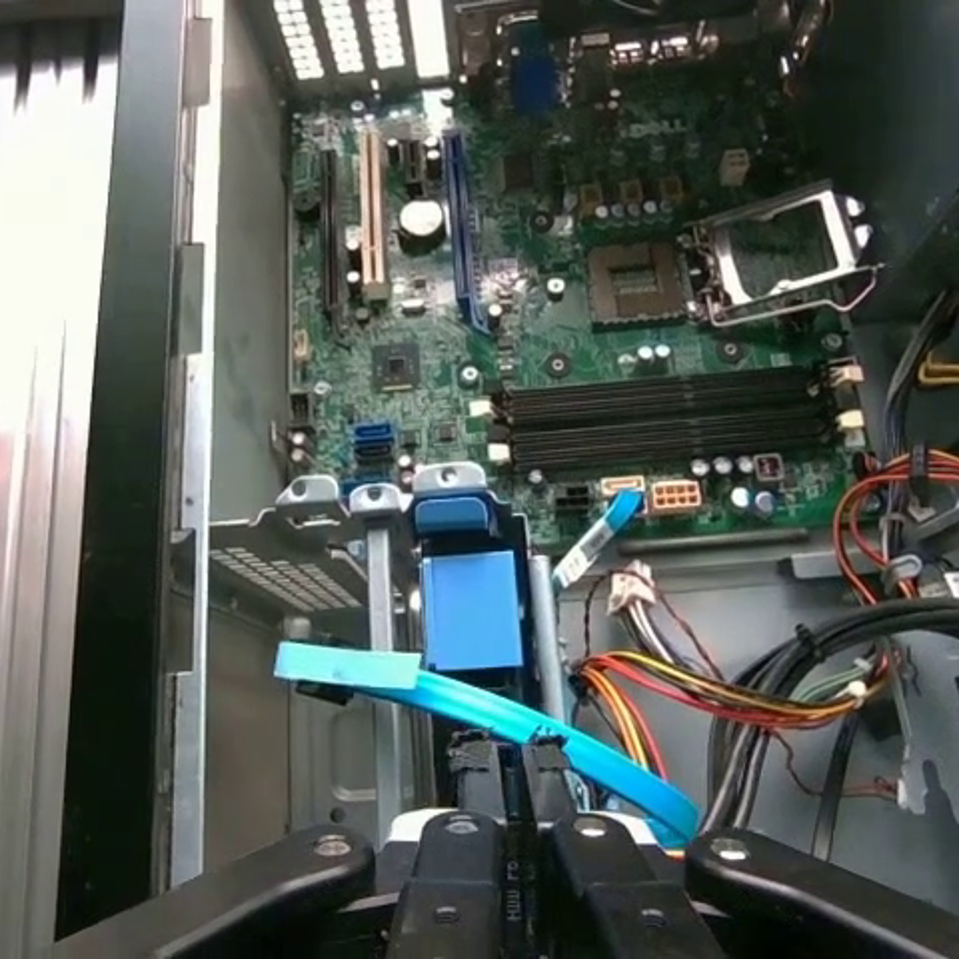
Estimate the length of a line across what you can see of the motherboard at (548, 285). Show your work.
Physical span ≈ 24.3 cm
Edge pixels: (292, 276), (837, 296)
Span in pixels = √((837 − 292)² + (296 − 276)²) = 545 px
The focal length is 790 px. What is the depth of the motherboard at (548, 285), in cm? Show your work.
Distance from the camera = focal length × physical span / span in pixels = 790 × 24.3 / 545 = 35.2 cm
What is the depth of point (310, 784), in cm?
31.8
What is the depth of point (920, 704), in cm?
25.8
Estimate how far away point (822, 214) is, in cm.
34.0
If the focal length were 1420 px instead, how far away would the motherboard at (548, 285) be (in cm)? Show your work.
Distance from the camera = focal length × physical span / span in pixels = 1420 × 24.3 / 545 = 63.3 cm
